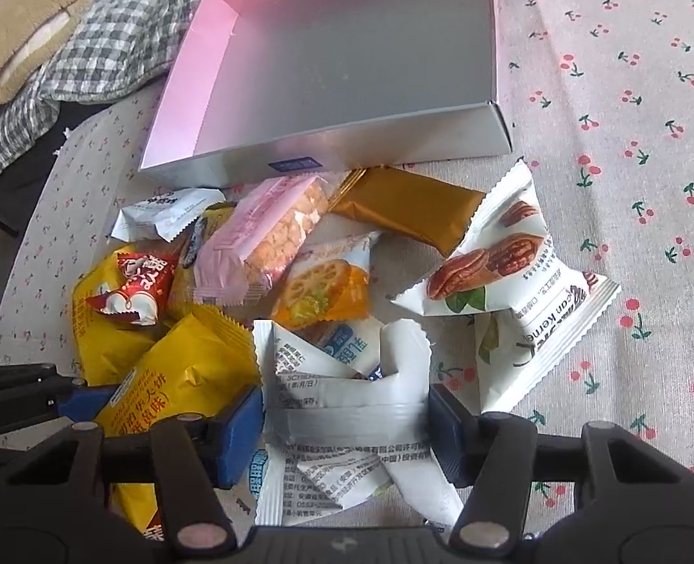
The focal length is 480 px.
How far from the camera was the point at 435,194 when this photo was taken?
0.226 meters

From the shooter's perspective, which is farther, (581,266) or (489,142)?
(489,142)

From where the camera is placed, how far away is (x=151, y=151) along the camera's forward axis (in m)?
0.328

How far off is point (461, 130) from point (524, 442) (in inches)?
6.71

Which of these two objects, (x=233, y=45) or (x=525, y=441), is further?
(x=233, y=45)

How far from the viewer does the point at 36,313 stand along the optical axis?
1.358 feet

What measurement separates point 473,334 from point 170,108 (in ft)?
0.936

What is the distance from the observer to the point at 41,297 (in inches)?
16.51

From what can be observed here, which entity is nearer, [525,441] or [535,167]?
[525,441]

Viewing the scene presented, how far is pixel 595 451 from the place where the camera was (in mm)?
76

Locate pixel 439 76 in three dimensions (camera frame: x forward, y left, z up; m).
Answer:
(0.265, -0.056, 0.124)

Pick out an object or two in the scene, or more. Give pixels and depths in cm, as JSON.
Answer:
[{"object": "orange-brown foil bar", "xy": [410, 207], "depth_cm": 23.1}, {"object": "white pecan-kernel packet", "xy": [507, 266], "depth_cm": 16.2}]

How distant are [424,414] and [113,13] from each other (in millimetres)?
693

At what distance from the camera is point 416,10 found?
0.951 ft

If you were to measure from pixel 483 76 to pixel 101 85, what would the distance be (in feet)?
1.602

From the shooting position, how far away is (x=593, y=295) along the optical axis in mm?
180

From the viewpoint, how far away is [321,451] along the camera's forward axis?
0.423ft

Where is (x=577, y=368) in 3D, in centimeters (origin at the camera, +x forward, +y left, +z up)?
(18.1, -9.6, -3.6)
